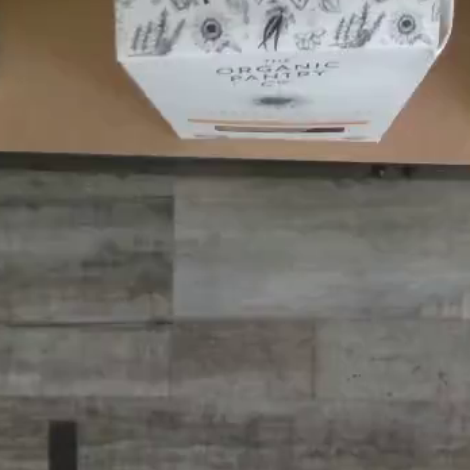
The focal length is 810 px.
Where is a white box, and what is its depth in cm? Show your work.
Position in the image: (268, 24)
Endpoints: (118, 27), (450, 27)
Size in the image = 450 - 118 = 332 px
Physical size ≈ 12.1 cm
Distance = focal length · physical size / size in the image = 810 · 12.1 / 332 = 29.5 cm
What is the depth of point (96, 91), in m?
0.481
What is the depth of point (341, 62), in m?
0.313
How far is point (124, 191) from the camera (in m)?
0.553
